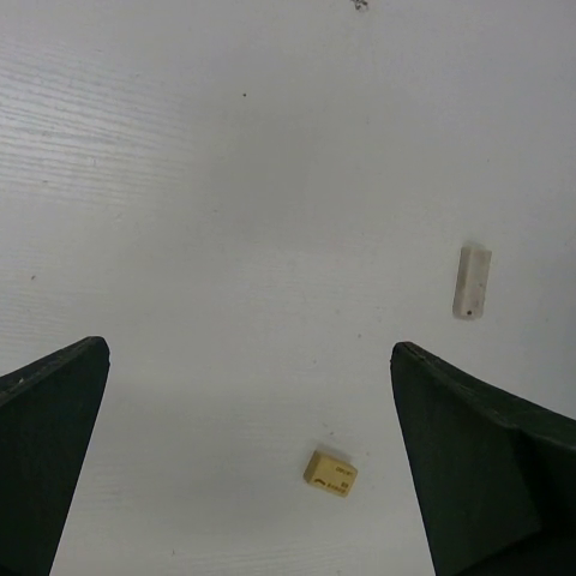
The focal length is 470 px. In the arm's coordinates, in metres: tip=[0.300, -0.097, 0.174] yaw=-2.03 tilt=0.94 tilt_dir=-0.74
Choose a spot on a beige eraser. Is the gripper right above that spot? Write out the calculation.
Beige eraser: pixel (330, 472)
Going straight down, the gripper lands at: (169, 323)
Gap right in the picture ≈ 0.110 m
Gap up in the picture ≈ -0.105 m
Picture right, in the arm's axes = (cos(yaw), sin(yaw)) = (cos(-2.03), sin(-2.03)) = (-0.443, -0.896)
Picture up, in the arm's axes = (-sin(yaw), cos(yaw)) = (0.896, -0.443)
Move = gap right * picture right + gap up * picture up = 0.110 * (-0.443, -0.896) + (-0.105) * (0.896, -0.443) = (-0.143, -0.052) m
Goal = tip + move = (0.300, -0.097) + (-0.143, -0.052) = (0.157, -0.149) m
Distance to move = sqrt((-0.143)^2 + (-0.052)^2) = 0.152 m
Lined up (within 0.02 m)? 0.152 >= 0.02, so no
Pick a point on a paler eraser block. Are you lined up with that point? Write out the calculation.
Paler eraser block: pixel (472, 283)
Going straight down, the gripper lands at: (169, 323)
Gap right in the picture ≈ 0.227 m
Gap up in the picture ≈ 0.028 m
Picture right, in the arm's axes = (cos(yaw), sin(yaw)) = (cos(-2.03), sin(-2.03)) = (-0.443, -0.896)
Picture up, in the arm's axes = (-sin(yaw), cos(yaw)) = (0.896, -0.443)
Move = gap right * picture right + gap up * picture up = 0.227 * (-0.443, -0.896) + 0.028 * (0.896, -0.443) = (-0.075, -0.216) m
Goal = tip + move = (0.300, -0.097) + (-0.075, -0.216) = (0.225, -0.313) m
Distance to move = sqrt((-0.075)^2 + (-0.216)^2) = 0.229 m
Lined up (within 0.02 m)? 0.229 >= 0.02, so no
